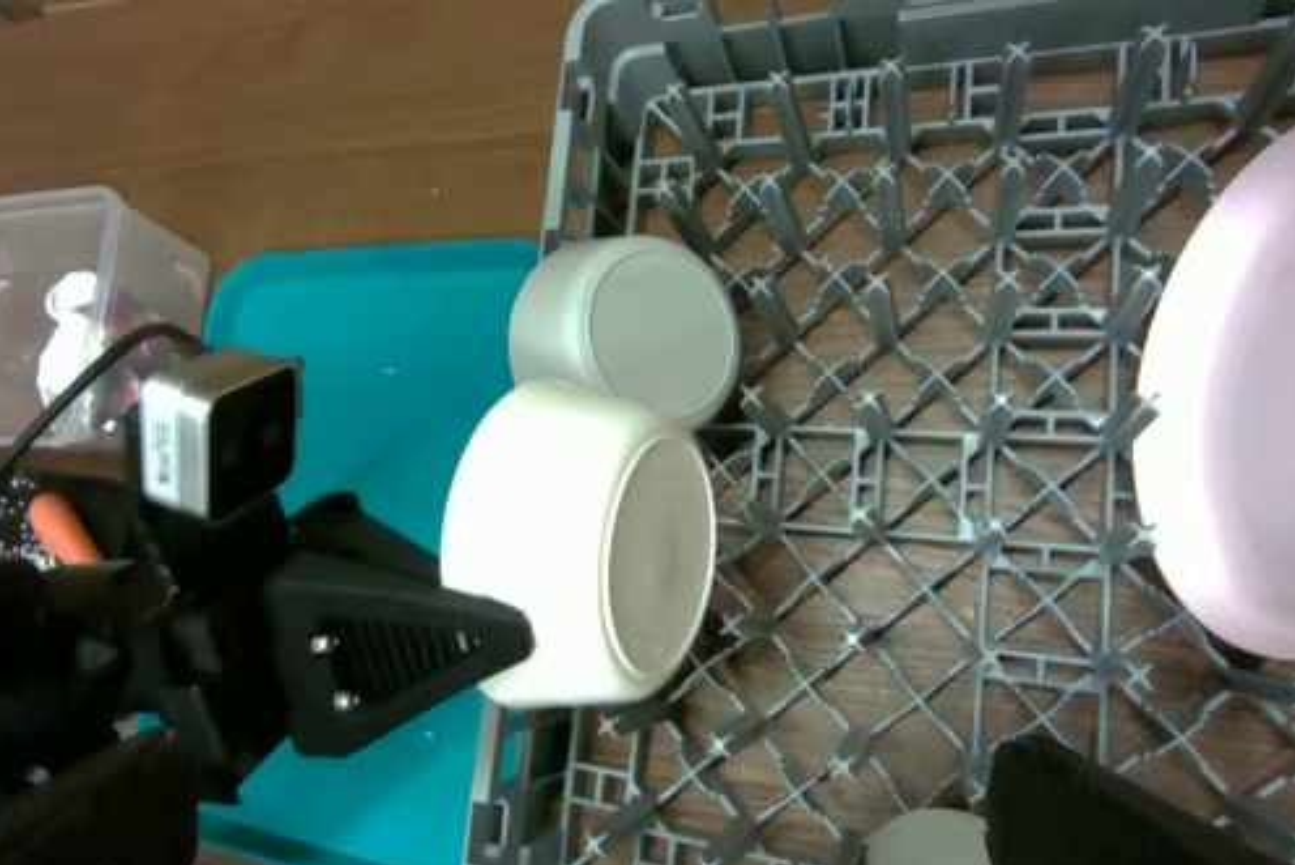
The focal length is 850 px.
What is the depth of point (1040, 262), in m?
0.42
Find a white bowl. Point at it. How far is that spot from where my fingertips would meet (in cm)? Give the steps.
Where the fingertips would meet: pixel (588, 777), depth ≈ 9.5 cm
White bowl: pixel (578, 526), depth ≈ 24.6 cm
Forward = object depth − fingertip depth = 24.6 − 9.5 = 15.1 cm
Right of the fingertips ≈ -0.3 cm
Down from the fingertips ≈ -1.7 cm
Total distance = √(forward² + right² + down²) = √(15.1² + (-0.3)² + (-1.7)²) = 15.2 cm
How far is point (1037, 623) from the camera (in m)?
0.40
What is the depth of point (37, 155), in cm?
78.5
